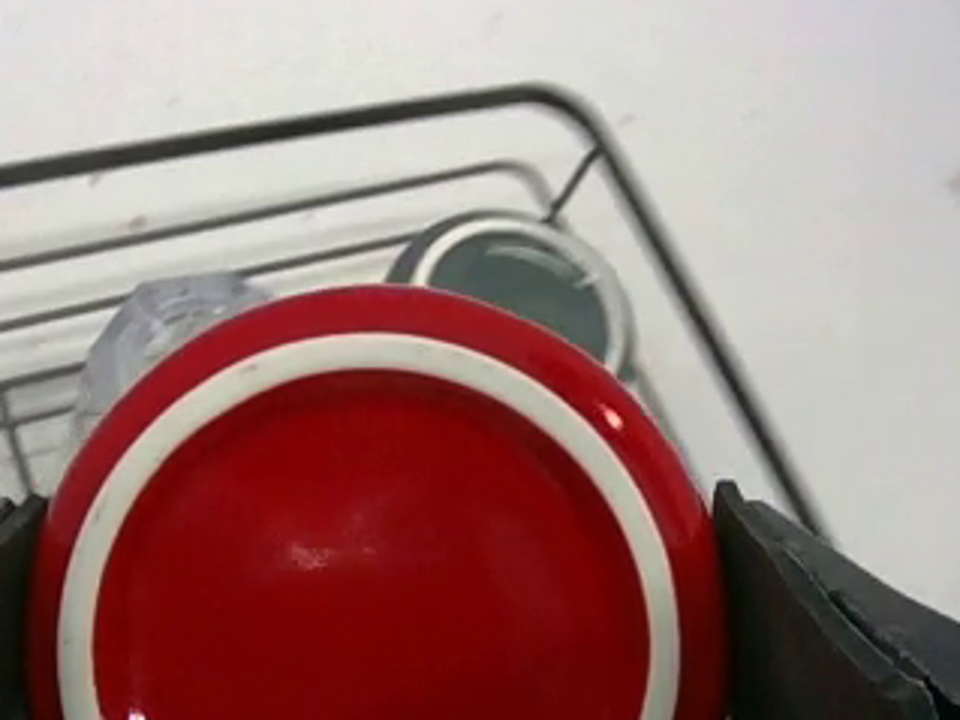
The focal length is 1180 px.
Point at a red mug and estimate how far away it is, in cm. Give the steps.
Location: (380, 625)
Edges: (31, 646), (723, 646)
Size in pixels = 723 − 31 = 692 px
Physical size ≈ 7.8 cm
Depth = focal length × physical size ÷ size in pixels = 1180 × 7.8 ÷ 692 = 13.3 cm
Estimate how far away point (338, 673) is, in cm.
13.3
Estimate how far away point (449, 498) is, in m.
0.135
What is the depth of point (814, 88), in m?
0.634
